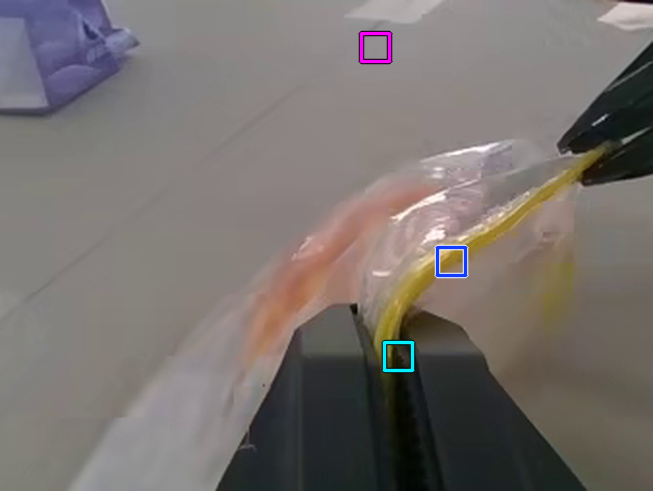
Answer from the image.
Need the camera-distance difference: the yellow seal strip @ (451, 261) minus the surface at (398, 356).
0.020 metres
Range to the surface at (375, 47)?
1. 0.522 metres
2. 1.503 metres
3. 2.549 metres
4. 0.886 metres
1
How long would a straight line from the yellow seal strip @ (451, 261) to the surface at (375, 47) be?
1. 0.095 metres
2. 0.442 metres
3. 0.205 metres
2
